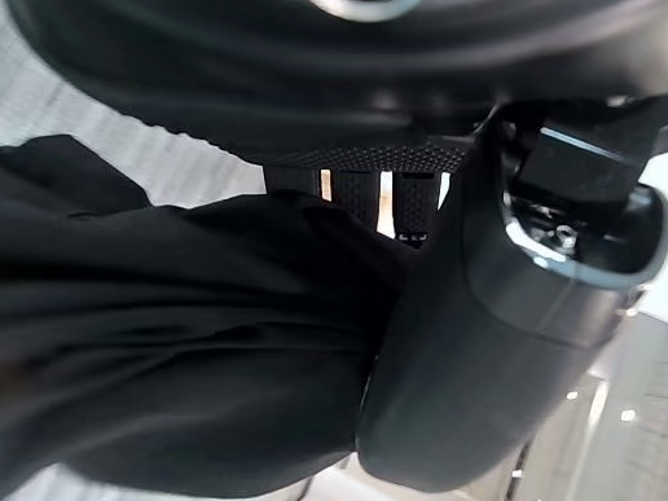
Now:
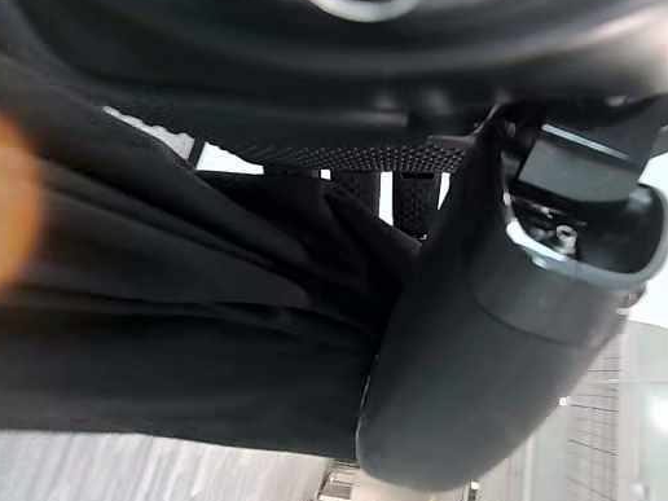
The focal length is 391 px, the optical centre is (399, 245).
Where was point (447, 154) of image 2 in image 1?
on the gripper
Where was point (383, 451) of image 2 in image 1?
on the gripper
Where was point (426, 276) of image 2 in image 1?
on the gripper
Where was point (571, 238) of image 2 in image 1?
on the gripper
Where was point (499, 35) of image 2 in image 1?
on the gripper
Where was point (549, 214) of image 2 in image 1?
on the gripper
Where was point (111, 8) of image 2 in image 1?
on the gripper
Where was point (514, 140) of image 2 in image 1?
on the gripper
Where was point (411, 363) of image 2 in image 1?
on the gripper
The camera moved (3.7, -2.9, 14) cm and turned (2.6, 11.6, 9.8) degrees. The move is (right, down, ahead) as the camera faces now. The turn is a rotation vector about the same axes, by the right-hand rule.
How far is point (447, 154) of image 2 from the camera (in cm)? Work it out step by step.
In image 1: it moves with the camera, so can't triangulate
Depth by eye ≈ 8.9 cm
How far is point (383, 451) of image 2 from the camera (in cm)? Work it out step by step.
In image 1: it moves with the camera, so can't triangulate
Depth by eye ≈ 9.3 cm
